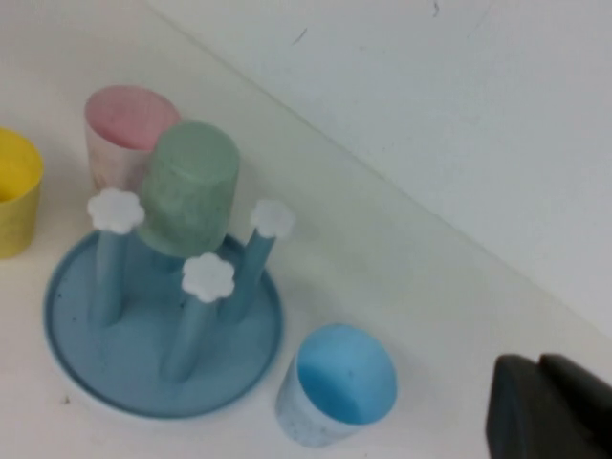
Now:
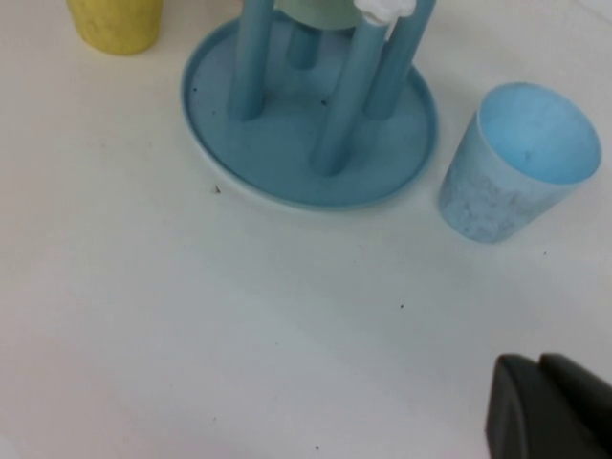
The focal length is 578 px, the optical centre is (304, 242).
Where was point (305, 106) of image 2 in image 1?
[164, 310]
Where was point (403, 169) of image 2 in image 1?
[247, 373]
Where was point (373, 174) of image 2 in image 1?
[219, 379]
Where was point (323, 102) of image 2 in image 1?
[181, 305]
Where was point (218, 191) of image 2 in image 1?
[67, 402]
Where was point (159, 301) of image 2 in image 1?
out of view
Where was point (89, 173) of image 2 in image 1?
out of view
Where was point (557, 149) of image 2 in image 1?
[370, 375]
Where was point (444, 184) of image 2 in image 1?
[279, 393]
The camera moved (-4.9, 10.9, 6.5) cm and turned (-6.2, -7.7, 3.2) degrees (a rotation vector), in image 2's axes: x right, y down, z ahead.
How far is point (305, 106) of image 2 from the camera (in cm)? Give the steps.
Match in image 1: (164, 310)
Lens distortion: small
Without the rotation = (164, 310) rotated by (6.2, 7.7, -3.2) degrees = (247, 252)
Disparity in y = 252 − 106 = 146 px
Pixels from centre = 252 − 242 = 10 px
Depth = (focal length × move down − pixels from centre × move ahead) / disparity = (578 × 10.9 − 10 × 6.5) / 146 = (6300.2 − 65) / 146 = 6235.2 / 146 = 42.7 cm
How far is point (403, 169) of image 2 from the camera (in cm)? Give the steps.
Match in image 1: (247, 373)
Lens distortion: small
Without the rotation = (247, 373) rotated by (6.2, 7.7, -3.2) degrees = (331, 309)
Disparity in y = 309 − 169 = 140 px
Pixels from centre = 309 − 242 = 67 px
Depth = (focal length × move down − pixels from centre × move ahead) / disparity = (578 × 10.9 − 67 × 6.5) / 140 = (6300.2 − 435.5) / 140 = 5864.7 / 140 = 41.9 cm
